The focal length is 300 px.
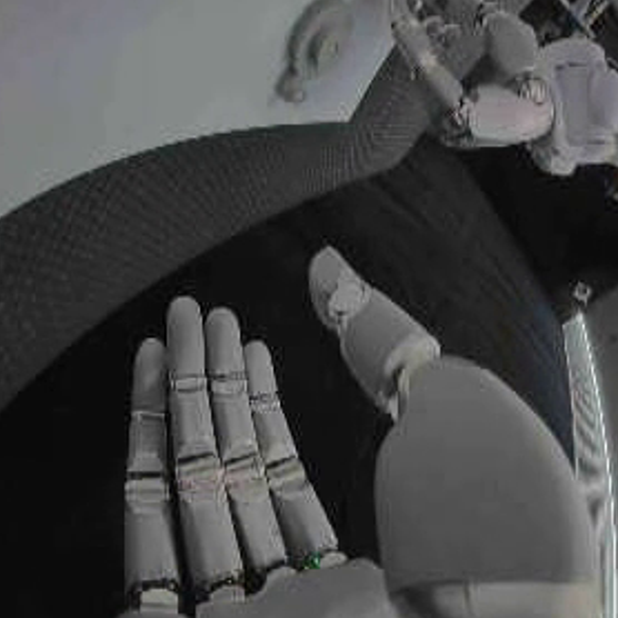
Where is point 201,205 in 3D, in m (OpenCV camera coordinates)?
(-0.102, -0.080, 0.276)

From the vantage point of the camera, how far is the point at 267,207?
0.391 meters

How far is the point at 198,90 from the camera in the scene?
17.6 cm

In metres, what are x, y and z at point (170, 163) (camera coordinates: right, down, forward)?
(-0.104, -0.090, 0.209)

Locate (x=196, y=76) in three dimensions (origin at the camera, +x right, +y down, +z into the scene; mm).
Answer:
(-71, -118, 166)

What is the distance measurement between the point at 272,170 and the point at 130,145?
0.634 ft

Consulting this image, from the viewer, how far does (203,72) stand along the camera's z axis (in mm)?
168

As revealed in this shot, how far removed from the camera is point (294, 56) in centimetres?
20.9

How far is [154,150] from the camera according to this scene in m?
0.188

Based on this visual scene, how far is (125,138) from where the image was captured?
155mm

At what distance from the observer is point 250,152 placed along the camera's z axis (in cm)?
28.2

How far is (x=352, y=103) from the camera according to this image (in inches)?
13.87

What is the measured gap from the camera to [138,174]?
0.190 m
